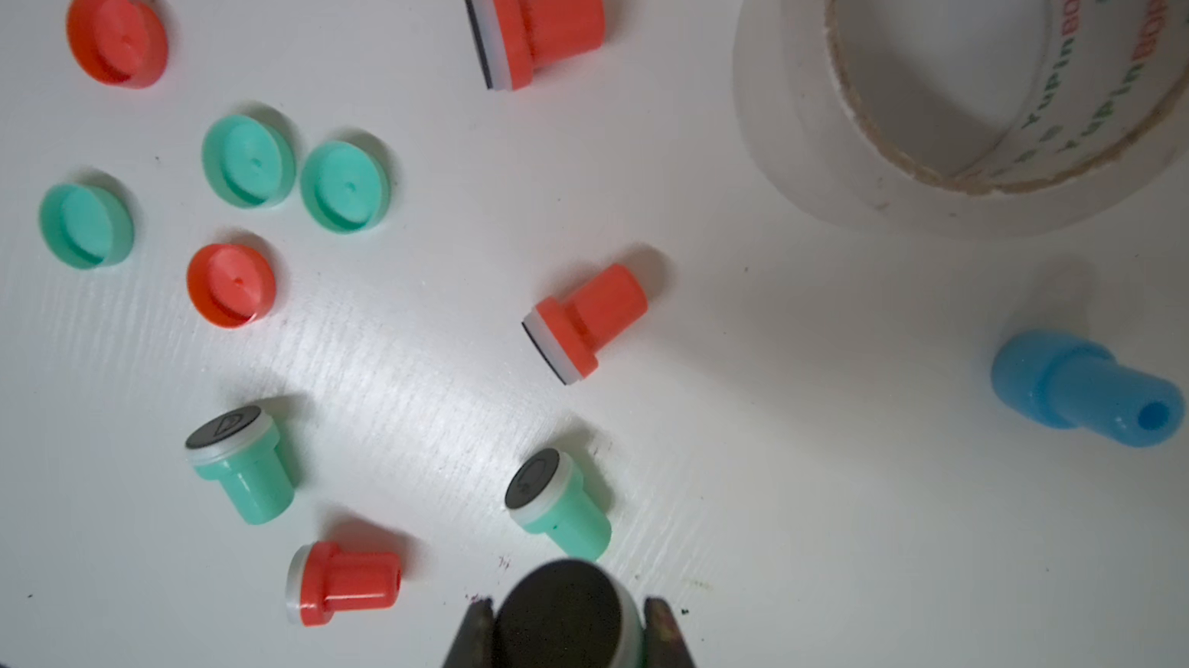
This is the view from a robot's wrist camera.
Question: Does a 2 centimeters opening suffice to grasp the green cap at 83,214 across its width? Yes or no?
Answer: No.

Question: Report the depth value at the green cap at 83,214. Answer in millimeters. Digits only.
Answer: 173

